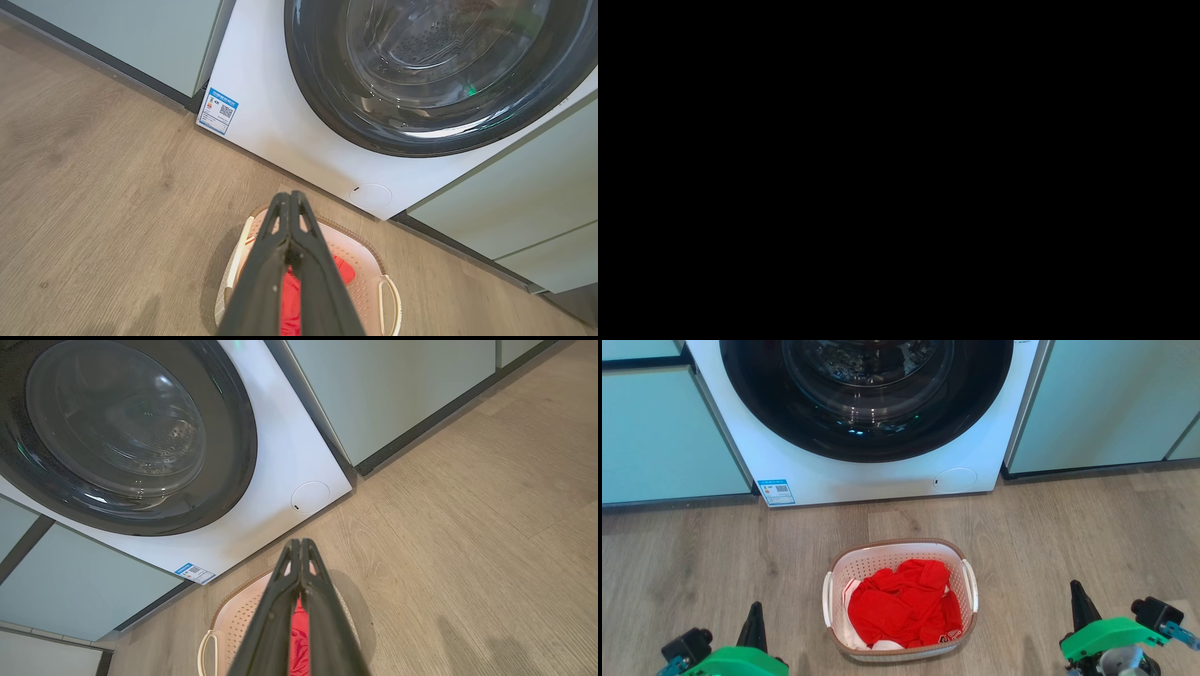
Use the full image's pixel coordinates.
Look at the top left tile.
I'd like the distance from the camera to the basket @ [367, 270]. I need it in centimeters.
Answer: 51.8 cm
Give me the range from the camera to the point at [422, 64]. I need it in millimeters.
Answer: 466 mm
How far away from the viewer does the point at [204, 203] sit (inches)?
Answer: 22.2 in
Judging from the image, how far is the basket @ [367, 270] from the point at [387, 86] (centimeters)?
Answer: 36.0 cm
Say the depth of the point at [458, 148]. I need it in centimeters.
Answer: 51.3 cm
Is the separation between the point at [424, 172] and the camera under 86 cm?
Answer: Yep
